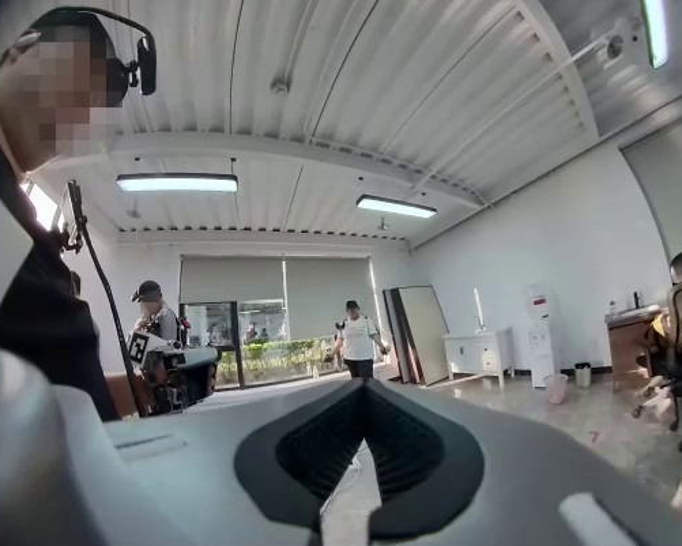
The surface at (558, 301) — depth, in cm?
182.2 centimetres
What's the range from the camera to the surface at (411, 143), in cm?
189.8 centimetres
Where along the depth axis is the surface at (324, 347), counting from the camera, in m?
3.688 metres
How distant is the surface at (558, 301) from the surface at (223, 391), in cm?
513.4 centimetres
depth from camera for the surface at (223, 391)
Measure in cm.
287.9 centimetres
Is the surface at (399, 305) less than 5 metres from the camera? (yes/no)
yes
